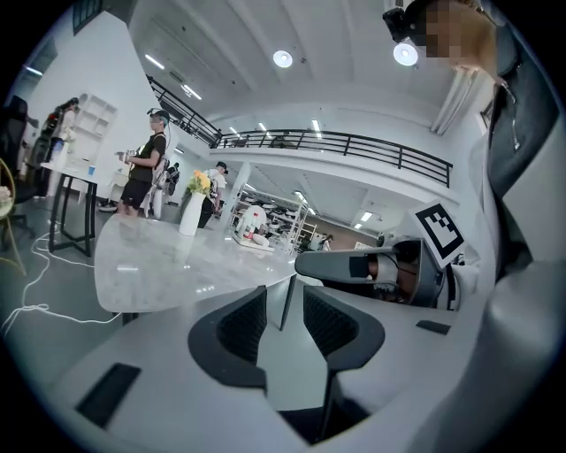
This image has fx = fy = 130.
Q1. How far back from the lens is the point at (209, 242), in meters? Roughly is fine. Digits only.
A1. 0.69

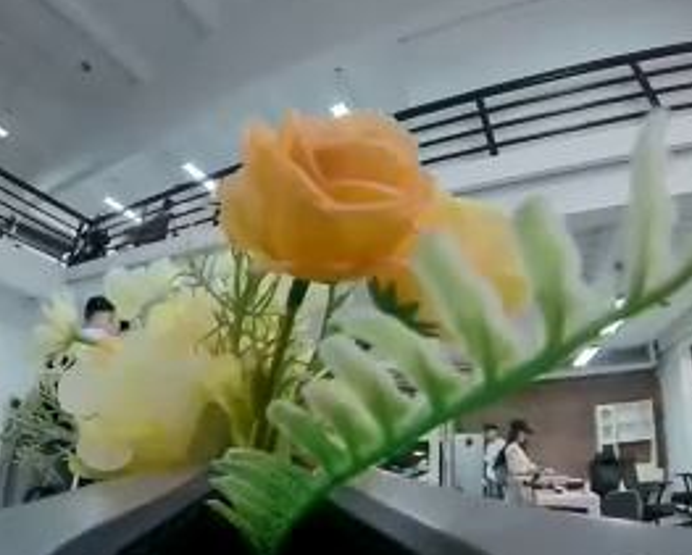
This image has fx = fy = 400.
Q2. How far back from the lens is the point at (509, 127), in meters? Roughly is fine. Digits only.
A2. 3.11

